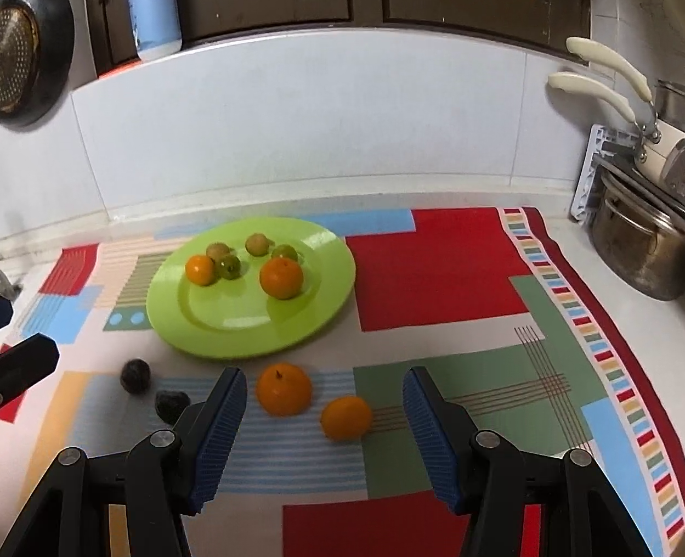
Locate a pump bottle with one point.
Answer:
(153,7)

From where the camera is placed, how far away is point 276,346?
0.856 ft

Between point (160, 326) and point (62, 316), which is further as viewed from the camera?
point (62, 316)

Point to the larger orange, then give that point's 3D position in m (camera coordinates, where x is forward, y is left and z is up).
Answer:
(284, 389), at (0.217, 0.038, -0.075)

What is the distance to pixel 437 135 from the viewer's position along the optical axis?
1.264ft

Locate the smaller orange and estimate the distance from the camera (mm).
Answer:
(346, 417), 205 mm

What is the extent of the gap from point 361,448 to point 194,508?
0.565 ft

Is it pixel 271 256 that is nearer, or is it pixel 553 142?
pixel 271 256

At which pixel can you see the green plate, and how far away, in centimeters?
(326, 311), 29.0 centimeters

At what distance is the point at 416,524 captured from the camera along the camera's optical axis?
16.6cm

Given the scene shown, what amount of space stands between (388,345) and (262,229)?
0.708ft

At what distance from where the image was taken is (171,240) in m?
0.40

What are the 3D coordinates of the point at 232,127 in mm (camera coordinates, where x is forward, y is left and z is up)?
(354, 127, 179)

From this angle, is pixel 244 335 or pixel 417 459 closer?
pixel 417 459

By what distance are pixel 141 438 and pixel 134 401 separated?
1.51 inches

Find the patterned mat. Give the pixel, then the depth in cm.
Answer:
(441, 268), 36.1 cm

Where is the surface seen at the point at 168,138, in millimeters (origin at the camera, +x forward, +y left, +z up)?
(348, 211, 174)

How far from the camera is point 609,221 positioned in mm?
344

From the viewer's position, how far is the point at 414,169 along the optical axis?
0.41m

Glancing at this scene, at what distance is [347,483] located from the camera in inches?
7.55

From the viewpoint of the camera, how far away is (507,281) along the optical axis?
342mm

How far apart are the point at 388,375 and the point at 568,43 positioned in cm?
42.8
